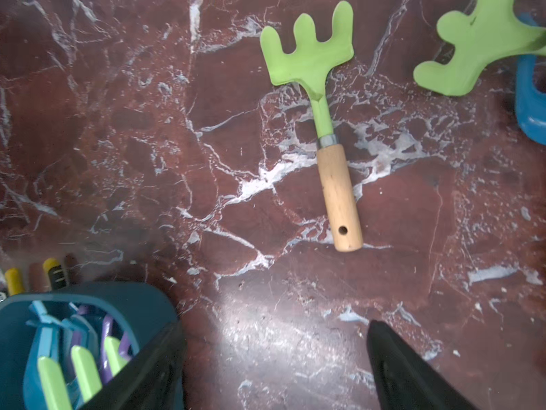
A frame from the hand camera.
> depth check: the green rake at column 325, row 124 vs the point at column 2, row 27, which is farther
The point at column 2, row 27
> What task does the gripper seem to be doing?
Probably reaching to pick up a toy garden tool
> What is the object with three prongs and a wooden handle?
A toy garden fork or rake
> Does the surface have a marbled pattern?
Yes, with white veins
